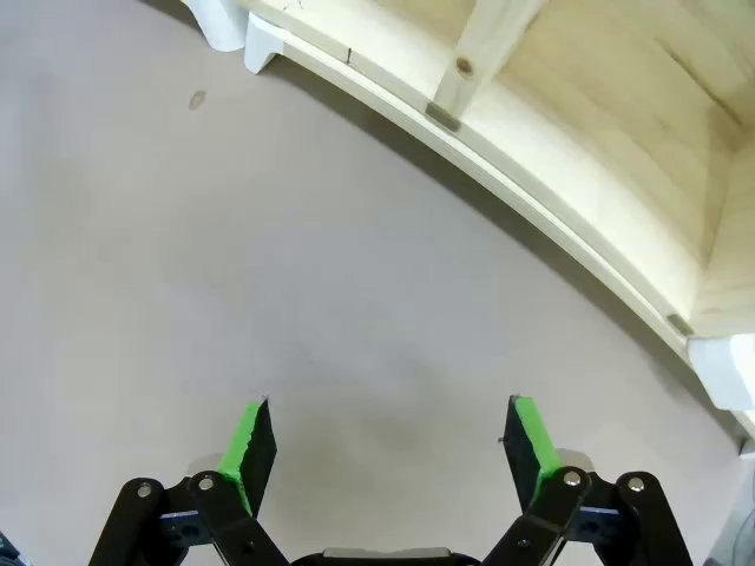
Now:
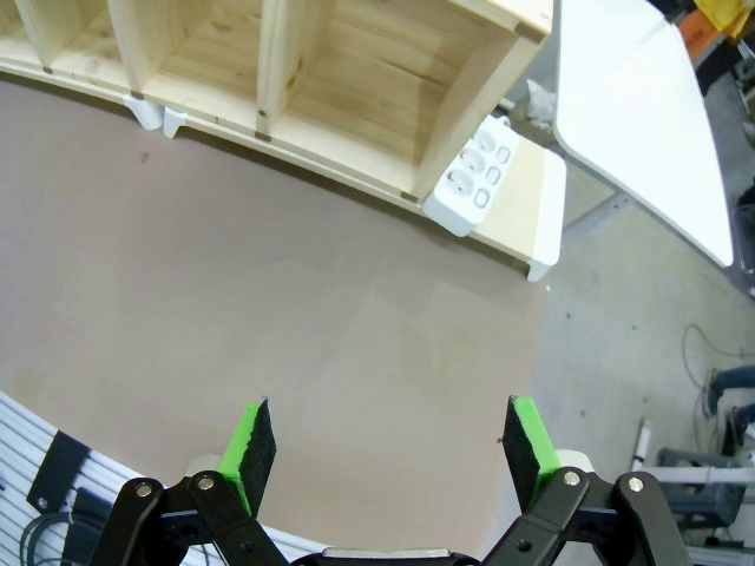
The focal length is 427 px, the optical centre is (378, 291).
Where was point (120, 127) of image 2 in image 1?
[172, 40]
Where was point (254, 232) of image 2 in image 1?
[374, 307]
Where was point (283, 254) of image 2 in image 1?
[422, 366]
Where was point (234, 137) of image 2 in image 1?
[378, 101]
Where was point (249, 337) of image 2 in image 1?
[317, 510]
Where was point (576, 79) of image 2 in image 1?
out of view
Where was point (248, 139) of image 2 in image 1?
[408, 114]
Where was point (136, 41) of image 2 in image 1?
out of view
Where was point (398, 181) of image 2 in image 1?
[673, 291]
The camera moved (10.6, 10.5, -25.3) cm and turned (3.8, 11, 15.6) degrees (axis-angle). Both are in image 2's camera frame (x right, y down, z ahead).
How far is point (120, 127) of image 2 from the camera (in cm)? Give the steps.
Same point in image 1: (172, 40)
Lens distortion: too large to triangulate
Depth by eye ≈ 49.2 cm
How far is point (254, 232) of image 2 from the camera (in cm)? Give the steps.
Same point in image 1: (374, 307)
Lens distortion: small
With the camera's turn undone = (374, 307) rotated by (-3.8, -11, -15.6) degrees = (300, 348)
Disparity in y = 348 - 232 = 116 px
Pixels from centre = 348 - 291 = 57 px
Depth = (focal length · move down - pixels from centre · move ahead) / disparity = (427 · 10.5 - 57 · (-25.3)) / 116 = (4483.5 - (-1442.1)) / 116 = 5925.6 / 116 = 51.1 cm
